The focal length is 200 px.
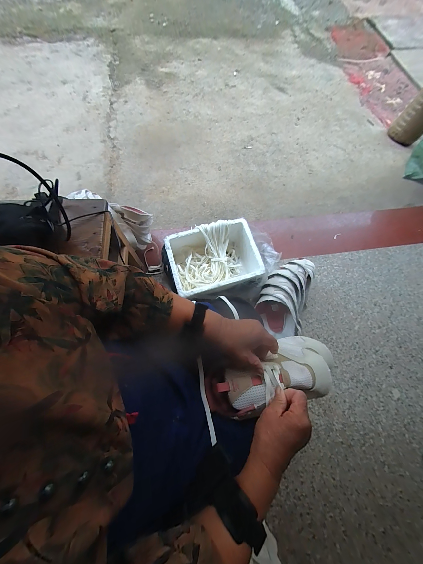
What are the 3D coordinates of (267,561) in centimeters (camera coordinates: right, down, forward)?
(12.5, 61.8, 44.8)

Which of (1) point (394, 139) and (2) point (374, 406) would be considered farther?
(1) point (394, 139)

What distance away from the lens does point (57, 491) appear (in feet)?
0.53

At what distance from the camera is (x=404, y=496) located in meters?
0.73

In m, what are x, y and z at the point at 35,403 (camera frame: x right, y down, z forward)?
(-0.132, 0.091, 0.152)

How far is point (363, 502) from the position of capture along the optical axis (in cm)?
71.9

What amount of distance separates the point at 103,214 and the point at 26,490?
0.50 m

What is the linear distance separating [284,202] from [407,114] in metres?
1.20

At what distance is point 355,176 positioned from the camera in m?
1.28

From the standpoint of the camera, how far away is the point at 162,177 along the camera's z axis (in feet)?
3.75

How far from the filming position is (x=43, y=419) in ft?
0.52

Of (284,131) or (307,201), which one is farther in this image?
(284,131)

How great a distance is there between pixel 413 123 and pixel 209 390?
2.11 m

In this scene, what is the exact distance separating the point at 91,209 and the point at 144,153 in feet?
3.11

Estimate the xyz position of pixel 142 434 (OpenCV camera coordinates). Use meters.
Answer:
(-0.108, 0.238, 0.316)

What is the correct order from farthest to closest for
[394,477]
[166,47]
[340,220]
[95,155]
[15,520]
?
[166,47] → [95,155] → [340,220] → [394,477] → [15,520]

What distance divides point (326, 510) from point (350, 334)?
2.066 feet

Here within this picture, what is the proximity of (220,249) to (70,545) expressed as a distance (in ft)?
2.58

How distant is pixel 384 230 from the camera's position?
1070mm

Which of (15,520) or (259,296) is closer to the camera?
(15,520)

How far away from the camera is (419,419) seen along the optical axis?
817 mm

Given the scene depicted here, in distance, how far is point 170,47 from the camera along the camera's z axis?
5.720 feet

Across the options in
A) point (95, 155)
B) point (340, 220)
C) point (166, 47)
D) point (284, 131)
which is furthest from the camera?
point (166, 47)
